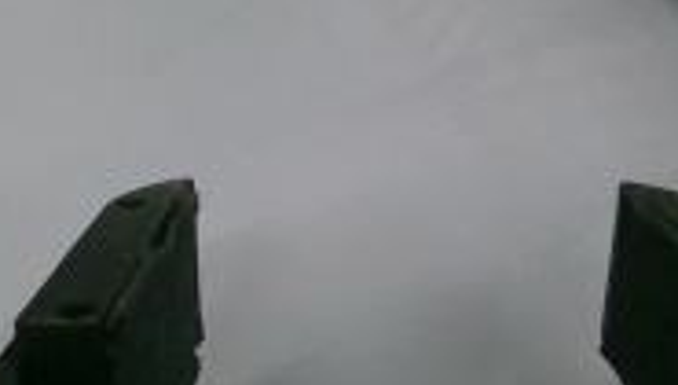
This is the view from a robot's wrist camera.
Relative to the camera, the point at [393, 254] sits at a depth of thirteen centimetres.
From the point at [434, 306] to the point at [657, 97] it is six centimetres.
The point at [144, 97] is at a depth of fifteen centimetres.
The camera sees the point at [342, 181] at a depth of fourteen centimetres.
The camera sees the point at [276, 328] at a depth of twelve centimetres.
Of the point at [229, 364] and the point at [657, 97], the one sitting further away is the point at [657, 97].
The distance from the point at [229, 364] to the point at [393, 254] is three centimetres.
